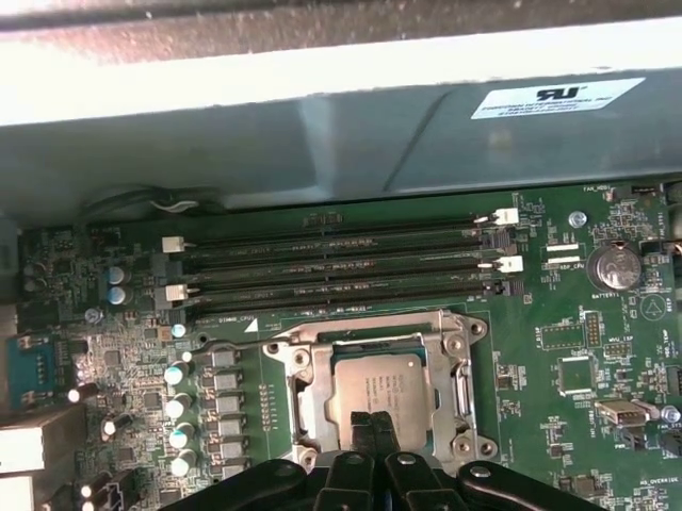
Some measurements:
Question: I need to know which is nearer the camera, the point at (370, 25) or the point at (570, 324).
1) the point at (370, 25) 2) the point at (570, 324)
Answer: 1

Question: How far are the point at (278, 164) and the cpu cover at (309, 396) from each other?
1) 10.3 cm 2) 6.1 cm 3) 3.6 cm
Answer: 1

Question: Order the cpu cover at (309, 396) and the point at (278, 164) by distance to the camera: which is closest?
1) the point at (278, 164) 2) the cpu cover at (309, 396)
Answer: 1

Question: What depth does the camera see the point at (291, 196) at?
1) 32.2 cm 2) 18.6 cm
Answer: 2

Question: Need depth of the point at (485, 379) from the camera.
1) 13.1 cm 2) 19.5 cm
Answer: 2

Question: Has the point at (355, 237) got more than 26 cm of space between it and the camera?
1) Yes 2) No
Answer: 2

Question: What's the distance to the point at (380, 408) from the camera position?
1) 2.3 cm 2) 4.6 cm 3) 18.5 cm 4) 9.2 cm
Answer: 3

